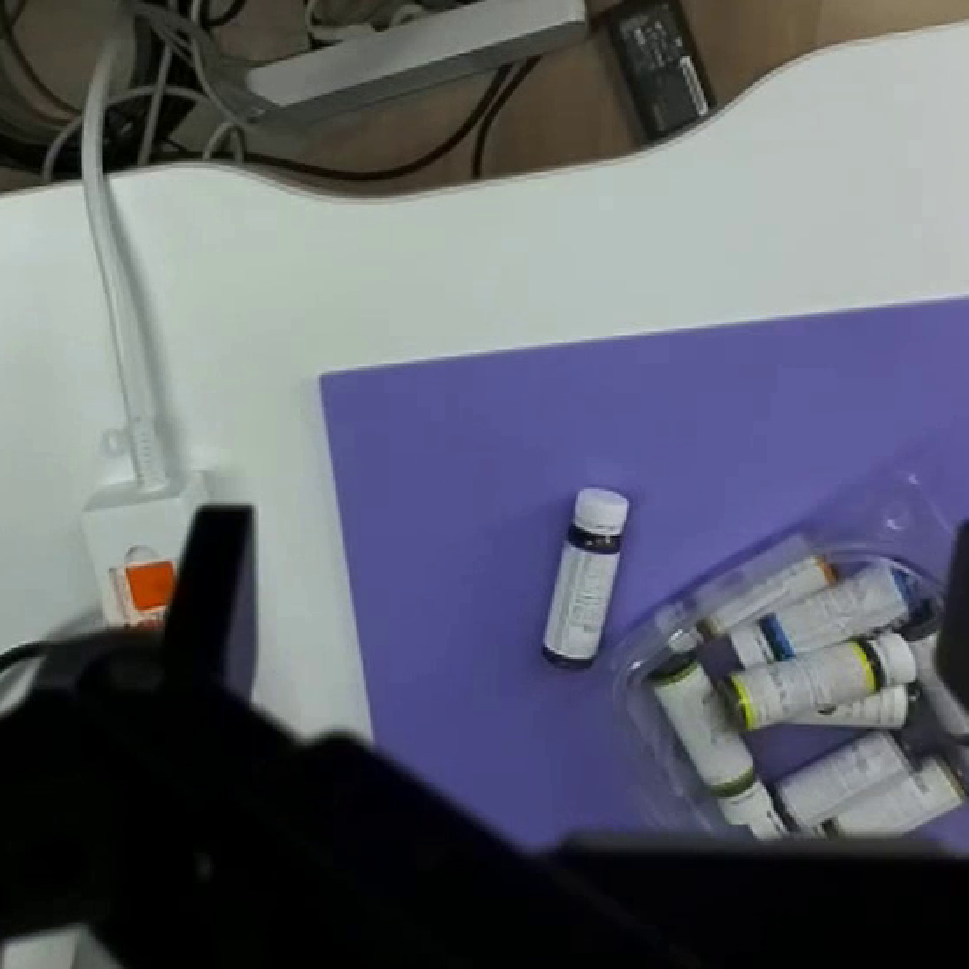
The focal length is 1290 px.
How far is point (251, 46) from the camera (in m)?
1.269
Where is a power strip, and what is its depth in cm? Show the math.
Location: (318, 84)
Edge pixels: (266, 101), (586, 4)
Size in the image = sqrt((586 - 266)^2 + (101 - 4)^2) = 334 px
Real size: about 31.1 cm
Depth = focal length * real size / size in the image = 1290 * 31.1 / 334 = 120.1 cm
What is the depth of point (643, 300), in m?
0.545
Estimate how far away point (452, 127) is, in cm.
128.2
